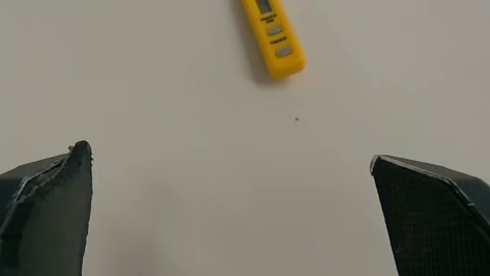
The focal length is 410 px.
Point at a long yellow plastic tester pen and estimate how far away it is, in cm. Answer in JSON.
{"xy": [277, 39], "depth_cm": 20.2}
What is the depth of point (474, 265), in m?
0.063
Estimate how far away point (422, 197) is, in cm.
7.8
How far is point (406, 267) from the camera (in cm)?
8.4
